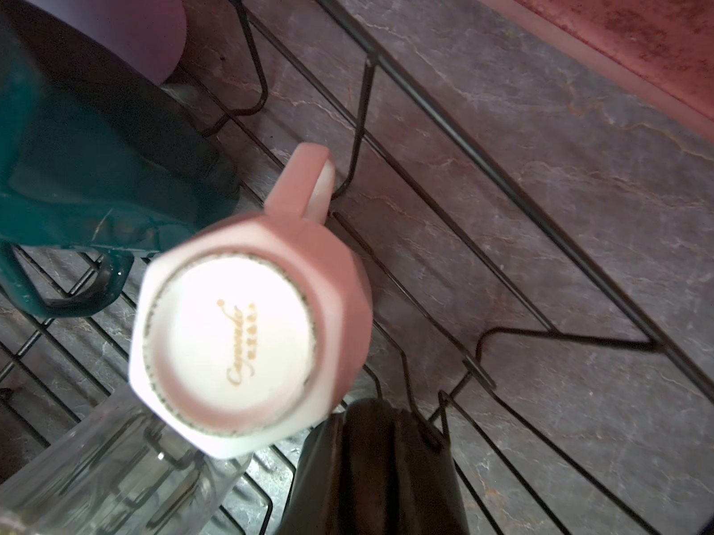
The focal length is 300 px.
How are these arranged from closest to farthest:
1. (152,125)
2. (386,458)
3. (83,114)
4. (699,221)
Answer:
(386,458)
(83,114)
(152,125)
(699,221)

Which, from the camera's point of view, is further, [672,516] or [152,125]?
[672,516]

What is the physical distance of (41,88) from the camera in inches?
3.37

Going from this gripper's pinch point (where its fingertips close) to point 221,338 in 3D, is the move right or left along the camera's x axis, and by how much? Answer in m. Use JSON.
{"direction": "left", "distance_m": 0.037}

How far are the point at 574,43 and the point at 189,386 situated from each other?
31.1 centimetres

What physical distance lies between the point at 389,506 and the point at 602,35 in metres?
0.313

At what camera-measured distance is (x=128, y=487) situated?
0.128 meters

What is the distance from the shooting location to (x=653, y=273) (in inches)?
8.63

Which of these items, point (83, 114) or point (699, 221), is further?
point (699, 221)

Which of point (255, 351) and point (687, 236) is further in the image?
point (687, 236)

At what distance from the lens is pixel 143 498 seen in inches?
5.07

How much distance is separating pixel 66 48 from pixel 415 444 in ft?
0.491

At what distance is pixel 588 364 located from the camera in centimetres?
22.1

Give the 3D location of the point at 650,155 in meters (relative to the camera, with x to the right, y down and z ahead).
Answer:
(0.219, -0.078, 0.217)

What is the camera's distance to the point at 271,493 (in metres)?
0.224

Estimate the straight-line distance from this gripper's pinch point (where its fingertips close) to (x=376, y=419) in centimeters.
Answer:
1.4

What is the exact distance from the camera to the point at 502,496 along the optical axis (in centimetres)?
22.5

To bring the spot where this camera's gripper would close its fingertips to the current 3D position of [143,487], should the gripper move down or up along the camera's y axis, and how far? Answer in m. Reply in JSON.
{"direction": "down", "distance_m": 0.039}

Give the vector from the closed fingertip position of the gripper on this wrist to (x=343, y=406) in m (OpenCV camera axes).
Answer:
(-0.009, 0.031, 0.090)

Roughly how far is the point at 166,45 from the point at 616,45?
1.030 ft

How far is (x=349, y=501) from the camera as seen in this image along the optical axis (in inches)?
2.66

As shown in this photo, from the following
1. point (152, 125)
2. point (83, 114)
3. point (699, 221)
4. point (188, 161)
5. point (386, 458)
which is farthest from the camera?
point (699, 221)

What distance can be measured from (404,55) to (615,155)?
171mm

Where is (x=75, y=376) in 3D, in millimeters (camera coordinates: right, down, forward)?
(-202, 73, 221)

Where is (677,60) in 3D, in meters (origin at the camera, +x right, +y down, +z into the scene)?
(0.230, -0.139, 0.207)

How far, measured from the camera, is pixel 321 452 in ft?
0.251
